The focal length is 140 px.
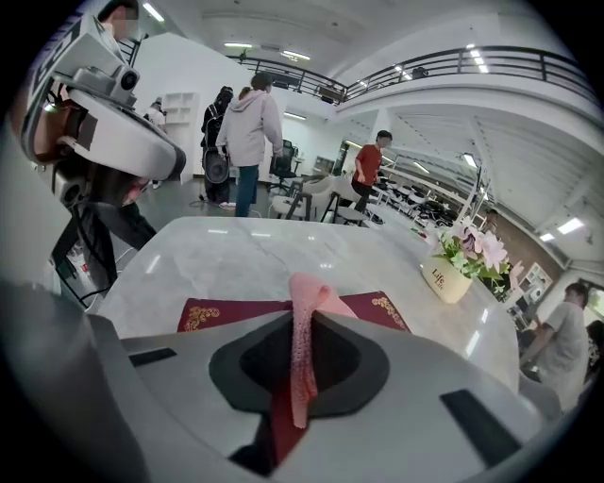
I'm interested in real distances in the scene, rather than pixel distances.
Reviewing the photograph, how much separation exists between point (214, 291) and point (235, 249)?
3.55 inches

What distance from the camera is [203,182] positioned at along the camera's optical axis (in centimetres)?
255.8

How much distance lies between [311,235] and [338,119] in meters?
5.04

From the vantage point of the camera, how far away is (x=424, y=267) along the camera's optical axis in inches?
12.38

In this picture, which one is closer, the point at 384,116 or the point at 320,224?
the point at 320,224

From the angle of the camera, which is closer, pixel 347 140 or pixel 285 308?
pixel 285 308

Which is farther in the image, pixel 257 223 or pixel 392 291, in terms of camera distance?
pixel 257 223

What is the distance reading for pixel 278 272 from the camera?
8.59 inches

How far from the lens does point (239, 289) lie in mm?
174

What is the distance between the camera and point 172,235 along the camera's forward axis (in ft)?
0.69

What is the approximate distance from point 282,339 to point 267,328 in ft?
0.04

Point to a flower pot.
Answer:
[448, 279]

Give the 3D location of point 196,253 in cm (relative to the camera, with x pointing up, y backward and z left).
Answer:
(-2.2, -20.0, 17.7)

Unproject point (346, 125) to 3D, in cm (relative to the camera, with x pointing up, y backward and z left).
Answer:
(387.3, -396.2, -142.1)

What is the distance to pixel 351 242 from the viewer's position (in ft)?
1.18

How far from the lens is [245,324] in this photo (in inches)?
2.82

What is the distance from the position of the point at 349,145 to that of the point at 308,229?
18.047 feet

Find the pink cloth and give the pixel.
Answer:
(306, 291)

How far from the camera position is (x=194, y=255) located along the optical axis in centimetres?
19.5
